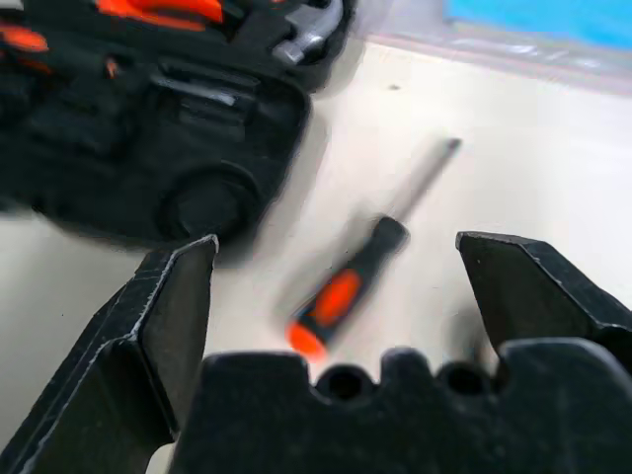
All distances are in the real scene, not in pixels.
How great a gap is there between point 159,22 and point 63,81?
0.255 ft

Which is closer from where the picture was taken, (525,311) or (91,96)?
(525,311)

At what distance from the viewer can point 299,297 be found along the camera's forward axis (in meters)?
0.211

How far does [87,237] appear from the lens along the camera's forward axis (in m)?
0.212

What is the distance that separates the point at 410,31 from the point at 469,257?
0.297 m

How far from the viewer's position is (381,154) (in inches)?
10.64

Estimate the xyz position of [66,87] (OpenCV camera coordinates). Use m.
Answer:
(-0.151, -0.091, 0.238)

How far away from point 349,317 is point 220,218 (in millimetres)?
86

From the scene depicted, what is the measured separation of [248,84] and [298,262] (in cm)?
12.2

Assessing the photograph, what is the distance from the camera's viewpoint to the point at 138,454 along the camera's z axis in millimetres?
61

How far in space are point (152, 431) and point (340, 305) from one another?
0.146 m

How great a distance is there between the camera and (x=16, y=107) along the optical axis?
0.751ft

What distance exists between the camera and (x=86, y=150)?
0.218 meters

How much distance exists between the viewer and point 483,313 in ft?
0.310

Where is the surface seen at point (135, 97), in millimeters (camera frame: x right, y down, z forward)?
(-109, -85, 240)

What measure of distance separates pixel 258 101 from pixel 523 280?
21.6cm

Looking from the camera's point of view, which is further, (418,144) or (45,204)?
(418,144)

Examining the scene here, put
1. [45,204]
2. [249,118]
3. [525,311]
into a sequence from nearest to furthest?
[525,311]
[45,204]
[249,118]

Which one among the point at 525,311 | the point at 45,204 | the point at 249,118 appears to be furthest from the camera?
the point at 249,118

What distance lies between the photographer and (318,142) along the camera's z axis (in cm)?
26.8

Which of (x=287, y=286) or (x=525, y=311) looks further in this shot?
(x=287, y=286)

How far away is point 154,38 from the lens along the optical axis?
256mm

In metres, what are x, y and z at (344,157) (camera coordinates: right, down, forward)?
(0.022, -0.052, 0.265)
